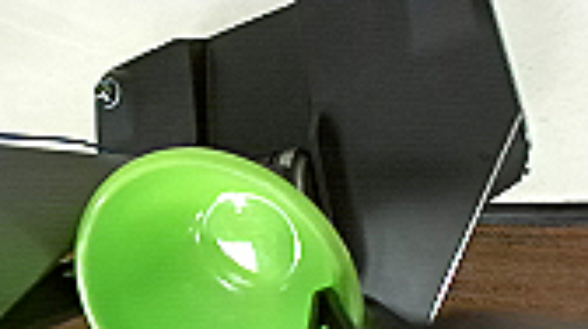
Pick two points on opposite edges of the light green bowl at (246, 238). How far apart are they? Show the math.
Actual size ~ 11.9 cm
Edges: (78, 238), (341, 238)
Apparent size = 341 - 78 = 263 px
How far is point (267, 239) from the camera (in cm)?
16.2
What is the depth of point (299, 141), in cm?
43.9
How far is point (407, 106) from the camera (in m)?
0.376
